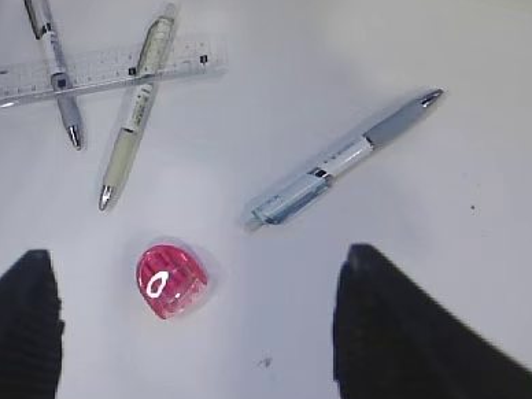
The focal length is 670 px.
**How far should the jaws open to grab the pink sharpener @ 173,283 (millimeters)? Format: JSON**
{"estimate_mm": 41}

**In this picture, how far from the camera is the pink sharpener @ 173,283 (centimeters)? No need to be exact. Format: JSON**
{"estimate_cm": 40}

